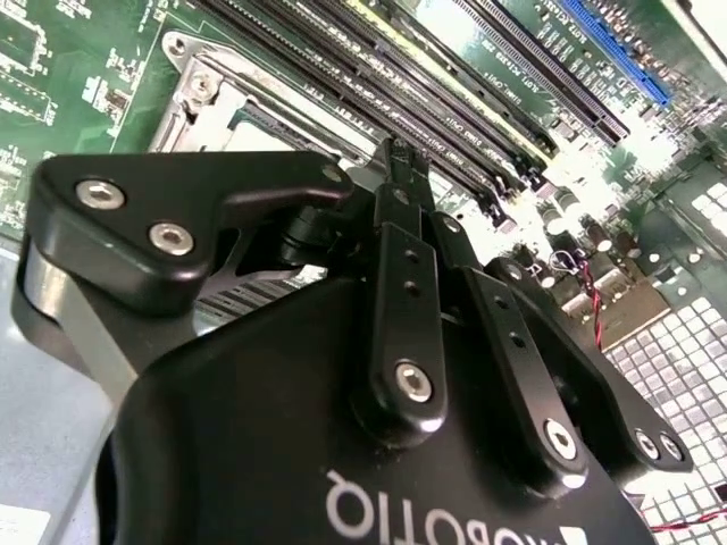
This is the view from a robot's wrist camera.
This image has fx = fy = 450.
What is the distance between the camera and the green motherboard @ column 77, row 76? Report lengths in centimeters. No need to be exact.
Depth: 16cm.
